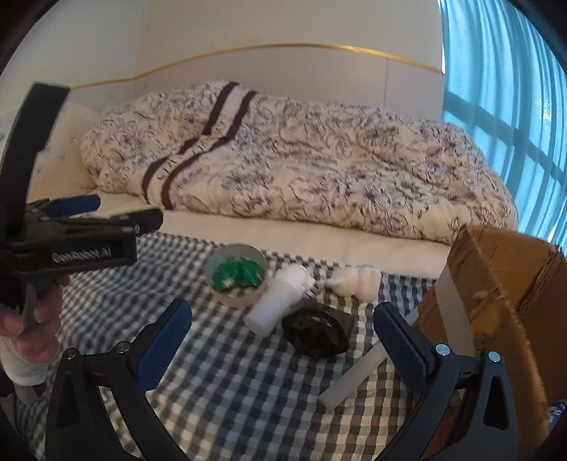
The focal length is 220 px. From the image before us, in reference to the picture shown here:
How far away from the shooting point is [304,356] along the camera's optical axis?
0.679 feet

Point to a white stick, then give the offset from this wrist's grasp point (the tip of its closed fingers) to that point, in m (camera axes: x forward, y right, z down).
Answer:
(354,376), offset (0.048, 0.070, 0.099)

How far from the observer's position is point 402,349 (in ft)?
0.241

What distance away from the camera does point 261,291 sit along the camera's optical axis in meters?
0.257

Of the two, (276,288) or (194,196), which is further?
(194,196)

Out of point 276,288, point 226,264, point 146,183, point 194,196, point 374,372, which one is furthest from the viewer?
point 146,183

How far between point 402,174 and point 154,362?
0.533m

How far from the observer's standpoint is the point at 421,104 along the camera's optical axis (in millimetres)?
814

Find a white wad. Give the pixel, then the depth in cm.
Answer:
[358, 282], 24.7 cm

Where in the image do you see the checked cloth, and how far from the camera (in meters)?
(227, 397), 0.162 meters

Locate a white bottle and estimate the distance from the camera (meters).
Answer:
(280, 300), 0.241 meters

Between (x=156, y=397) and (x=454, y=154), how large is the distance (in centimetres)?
80.5

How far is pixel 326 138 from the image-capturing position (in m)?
0.630

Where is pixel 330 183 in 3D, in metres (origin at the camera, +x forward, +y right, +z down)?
(0.412, 0.092, -0.107)

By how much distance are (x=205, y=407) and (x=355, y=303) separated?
0.216 metres

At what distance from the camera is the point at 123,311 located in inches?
9.03

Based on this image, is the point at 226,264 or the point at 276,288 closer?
the point at 276,288

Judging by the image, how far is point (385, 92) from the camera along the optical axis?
843 mm

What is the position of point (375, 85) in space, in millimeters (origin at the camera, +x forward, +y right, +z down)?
(841, 467, -774)

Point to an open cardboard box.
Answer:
(496, 301)

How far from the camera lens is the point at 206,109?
2.204ft

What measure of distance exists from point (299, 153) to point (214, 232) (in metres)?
0.345

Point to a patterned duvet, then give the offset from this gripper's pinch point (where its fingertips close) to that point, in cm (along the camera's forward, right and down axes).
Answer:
(301, 160), offset (40.0, 4.6, -23.4)
